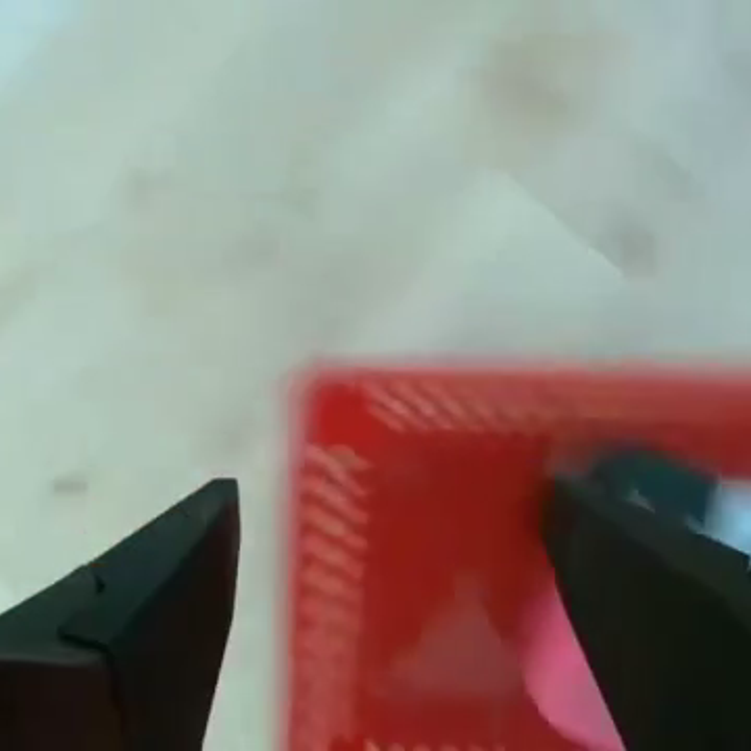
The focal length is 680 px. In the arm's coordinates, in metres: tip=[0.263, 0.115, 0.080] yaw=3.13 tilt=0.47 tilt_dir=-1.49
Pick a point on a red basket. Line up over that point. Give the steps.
Red basket: at (426, 449)
Going straight down, the gripper lands at: (377, 483)
Error right in the image ≈ 0.014 m
Error up in the image ≈ 0.009 m
Image right, in the arm's axes = (cos(yaw), sin(yaw)) = (cos(3.13), sin(3.13)) = (-1.000, 0.012)
Image up, in the arm's axes = (-sin(yaw), cos(yaw)) = (-0.012, -1.000)
Move = error right × image right + error up × image up = 0.014 × (-1.000, 0.012) + 0.009 × (-0.012, -1.000) = (-0.014, -0.009) m
New position = tip + move = (0.263, 0.115) + (-0.014, -0.009) = (0.249, 0.106) m
Distance to move = √((-0.014)² + (-0.009)²) = 0.017 m
Lined up before moving (within 0.02 m)? 0.017 < 0.02, so yes
